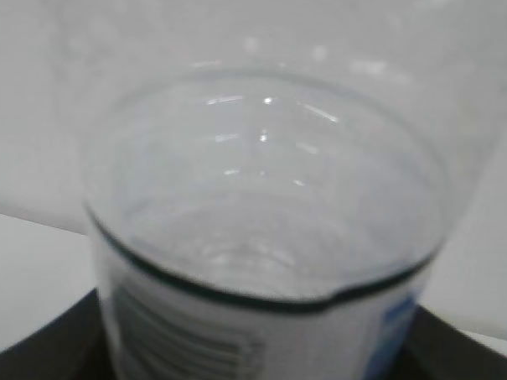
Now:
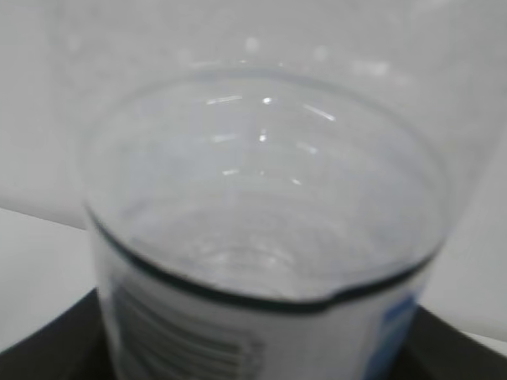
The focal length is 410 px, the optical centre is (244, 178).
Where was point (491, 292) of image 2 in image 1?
[496, 291]
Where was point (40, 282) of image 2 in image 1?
[44, 287]
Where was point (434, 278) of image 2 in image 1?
[438, 278]
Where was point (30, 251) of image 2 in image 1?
[34, 257]
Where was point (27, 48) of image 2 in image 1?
[27, 55]
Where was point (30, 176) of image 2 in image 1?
[33, 182]
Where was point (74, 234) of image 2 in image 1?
[77, 239]
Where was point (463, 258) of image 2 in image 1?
[466, 257]
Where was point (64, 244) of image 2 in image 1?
[67, 249]
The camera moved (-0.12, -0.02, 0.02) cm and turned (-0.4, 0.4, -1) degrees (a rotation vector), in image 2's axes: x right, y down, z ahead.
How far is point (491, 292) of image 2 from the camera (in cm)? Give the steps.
Match in image 1: (496, 291)
Lens distortion: small
With the camera's turn undone = (496, 291) rotated by (0.4, -0.4, 1) degrees = (490, 292)
Shift in x = 490 - 491 = -1 px, too small to triangulate
Depth ≈ 38.9 cm
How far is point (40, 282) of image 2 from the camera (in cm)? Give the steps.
Match in image 1: (44, 287)
Lens distortion: small
With the camera's turn undone = (44, 287) rotated by (0.4, -0.4, 1) degrees = (39, 281)
Shift in x = 39 - 40 = -1 px, too small to triangulate
Depth ≈ 39.0 cm
